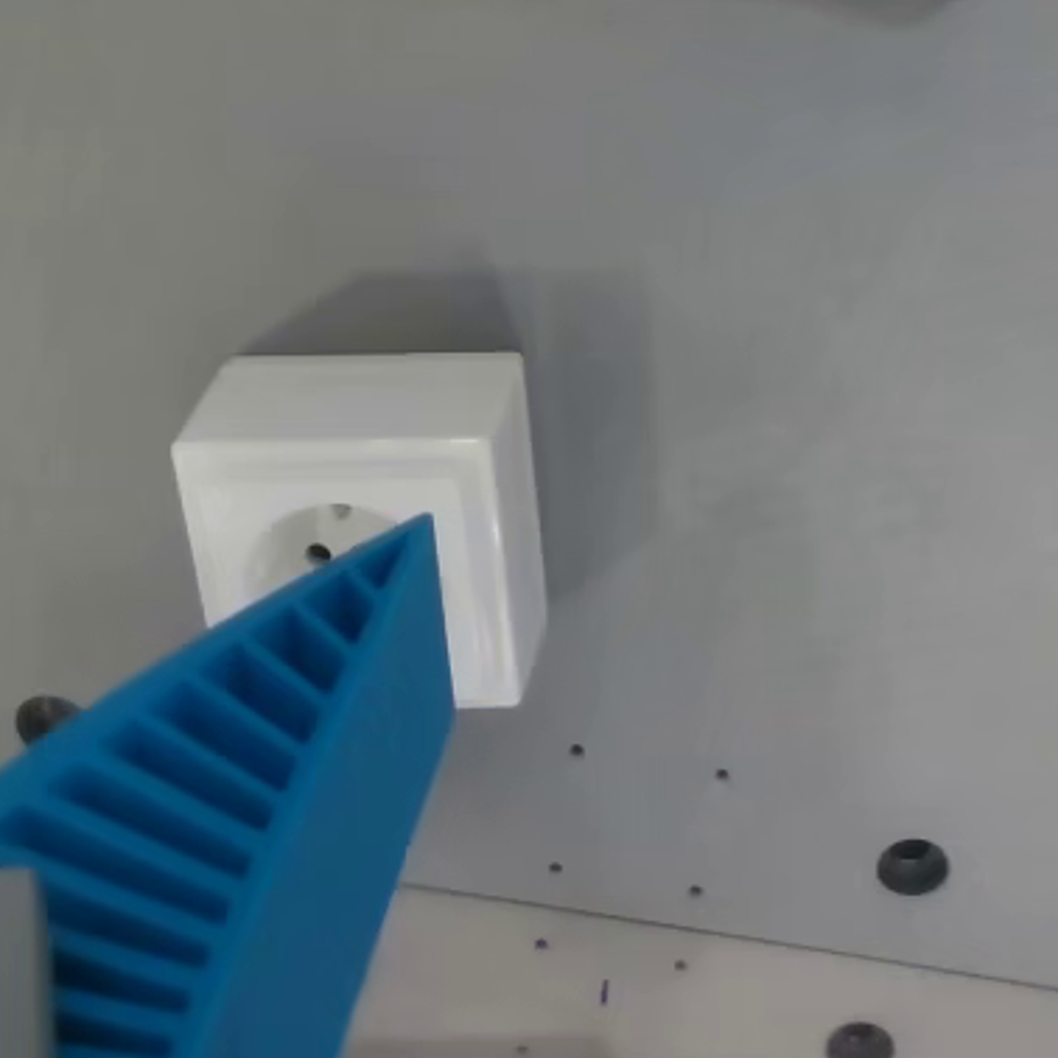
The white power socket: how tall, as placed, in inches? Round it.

2

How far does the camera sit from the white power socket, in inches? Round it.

13

